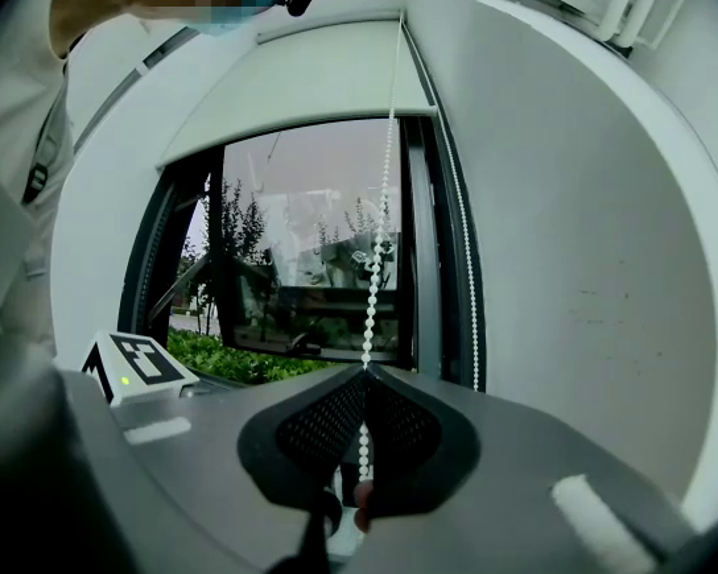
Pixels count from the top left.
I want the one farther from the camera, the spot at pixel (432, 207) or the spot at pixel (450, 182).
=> spot at pixel (432, 207)
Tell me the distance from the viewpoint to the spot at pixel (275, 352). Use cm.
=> 66.2
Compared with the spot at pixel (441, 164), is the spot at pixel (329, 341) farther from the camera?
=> Yes
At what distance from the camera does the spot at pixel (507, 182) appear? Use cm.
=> 16.1
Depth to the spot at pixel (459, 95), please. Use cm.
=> 22.2
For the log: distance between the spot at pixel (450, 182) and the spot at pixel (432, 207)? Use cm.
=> 5.2
